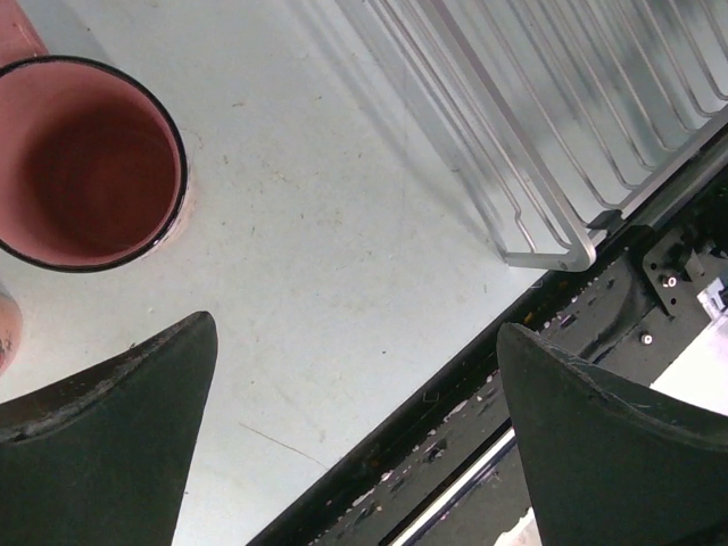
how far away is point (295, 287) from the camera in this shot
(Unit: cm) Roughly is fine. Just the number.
34
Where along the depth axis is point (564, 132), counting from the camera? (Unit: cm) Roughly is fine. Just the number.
40
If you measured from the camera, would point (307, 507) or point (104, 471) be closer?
point (104, 471)
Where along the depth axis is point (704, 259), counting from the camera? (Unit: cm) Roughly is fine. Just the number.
44
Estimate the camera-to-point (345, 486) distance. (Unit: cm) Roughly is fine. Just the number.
37
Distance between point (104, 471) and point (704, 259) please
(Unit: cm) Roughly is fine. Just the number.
50
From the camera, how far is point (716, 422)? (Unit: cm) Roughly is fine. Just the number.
8
